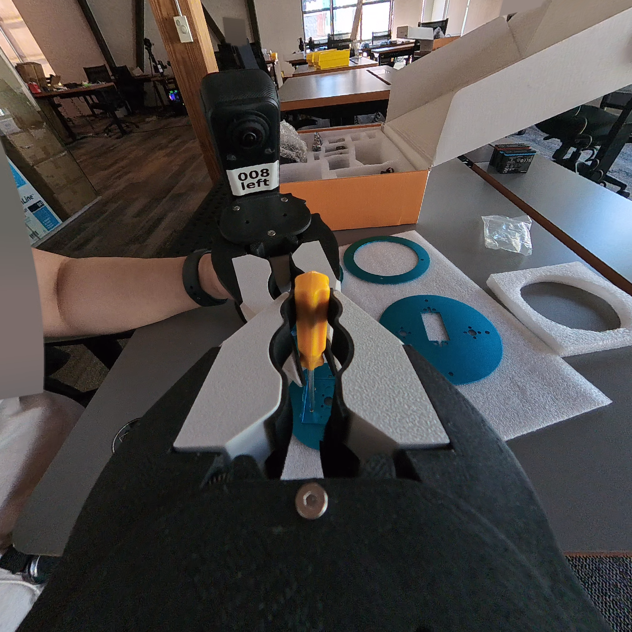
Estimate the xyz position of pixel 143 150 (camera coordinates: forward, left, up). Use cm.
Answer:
(418.7, 272.6, 260.7)

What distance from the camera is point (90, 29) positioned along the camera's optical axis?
493.4 cm

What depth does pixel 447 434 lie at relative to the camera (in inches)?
2.59

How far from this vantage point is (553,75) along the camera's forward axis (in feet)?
1.056

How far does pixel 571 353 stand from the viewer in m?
0.247

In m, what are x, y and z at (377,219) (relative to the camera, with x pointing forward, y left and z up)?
(0.443, -0.102, 0.162)

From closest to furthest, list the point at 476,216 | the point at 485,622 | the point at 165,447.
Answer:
the point at 485,622 → the point at 165,447 → the point at 476,216

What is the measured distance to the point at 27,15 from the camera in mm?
4497

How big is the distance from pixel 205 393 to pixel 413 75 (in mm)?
755

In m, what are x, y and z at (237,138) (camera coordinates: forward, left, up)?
(0.164, 0.048, 0.110)

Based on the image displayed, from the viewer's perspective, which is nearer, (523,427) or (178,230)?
(523,427)

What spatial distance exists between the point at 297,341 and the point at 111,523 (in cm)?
10.2

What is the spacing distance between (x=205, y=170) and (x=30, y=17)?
16.556 feet

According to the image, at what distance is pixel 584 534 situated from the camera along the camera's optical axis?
166 mm

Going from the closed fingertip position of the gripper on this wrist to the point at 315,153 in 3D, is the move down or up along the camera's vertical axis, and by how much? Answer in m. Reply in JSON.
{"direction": "up", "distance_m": 0.324}

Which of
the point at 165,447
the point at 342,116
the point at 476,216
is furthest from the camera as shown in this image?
the point at 342,116

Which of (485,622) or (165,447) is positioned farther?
(165,447)

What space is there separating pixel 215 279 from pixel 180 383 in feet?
0.718

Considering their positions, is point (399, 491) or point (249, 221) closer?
point (399, 491)

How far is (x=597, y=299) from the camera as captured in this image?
0.981 feet

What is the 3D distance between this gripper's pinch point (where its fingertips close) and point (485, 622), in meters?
0.131

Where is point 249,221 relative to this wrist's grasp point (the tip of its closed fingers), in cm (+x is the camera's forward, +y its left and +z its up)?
(5.4, 5.1, 6.1)

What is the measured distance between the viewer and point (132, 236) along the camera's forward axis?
2.111 m

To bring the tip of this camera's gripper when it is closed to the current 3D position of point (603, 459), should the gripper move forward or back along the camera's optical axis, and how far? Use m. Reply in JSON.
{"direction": "forward", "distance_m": 0.040}

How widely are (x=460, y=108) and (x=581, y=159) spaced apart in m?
2.458

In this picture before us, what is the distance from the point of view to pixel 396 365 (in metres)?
0.086

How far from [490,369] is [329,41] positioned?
5.198 m
